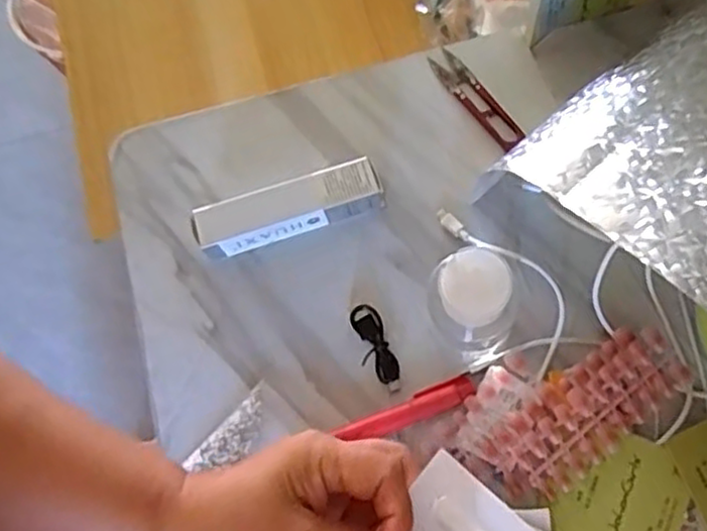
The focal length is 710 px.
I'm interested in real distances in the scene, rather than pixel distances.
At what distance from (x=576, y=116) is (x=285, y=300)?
0.835 ft

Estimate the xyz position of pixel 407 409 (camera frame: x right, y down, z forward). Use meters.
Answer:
(0.040, 0.100, 0.510)

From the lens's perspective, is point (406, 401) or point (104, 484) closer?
point (104, 484)

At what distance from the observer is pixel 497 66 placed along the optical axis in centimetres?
61.7

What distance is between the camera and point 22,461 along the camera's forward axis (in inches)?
13.45

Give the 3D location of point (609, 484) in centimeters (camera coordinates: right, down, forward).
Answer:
(17.3, 14.7, 47.5)

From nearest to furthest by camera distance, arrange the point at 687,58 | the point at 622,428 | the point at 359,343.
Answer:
1. the point at 687,58
2. the point at 622,428
3. the point at 359,343

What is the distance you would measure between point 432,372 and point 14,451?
270mm

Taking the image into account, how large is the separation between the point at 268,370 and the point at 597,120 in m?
0.294

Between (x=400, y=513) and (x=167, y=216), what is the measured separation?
1.098 feet

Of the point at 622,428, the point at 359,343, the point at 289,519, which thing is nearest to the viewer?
the point at 289,519

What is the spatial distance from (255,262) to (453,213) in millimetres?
158

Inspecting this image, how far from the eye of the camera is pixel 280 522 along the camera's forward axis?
34.0 cm

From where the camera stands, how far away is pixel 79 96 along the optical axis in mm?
925

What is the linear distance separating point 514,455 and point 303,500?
19.7 cm

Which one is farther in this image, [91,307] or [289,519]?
[91,307]

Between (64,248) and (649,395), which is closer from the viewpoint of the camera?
(649,395)

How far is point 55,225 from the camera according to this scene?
4.956 ft

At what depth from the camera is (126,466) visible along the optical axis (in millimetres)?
351

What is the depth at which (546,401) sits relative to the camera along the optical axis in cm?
49.4

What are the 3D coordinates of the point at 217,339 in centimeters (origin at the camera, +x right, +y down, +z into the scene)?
(-9.7, 5.3, 55.3)

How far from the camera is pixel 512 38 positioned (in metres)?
0.602

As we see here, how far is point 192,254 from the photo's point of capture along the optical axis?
0.569 meters
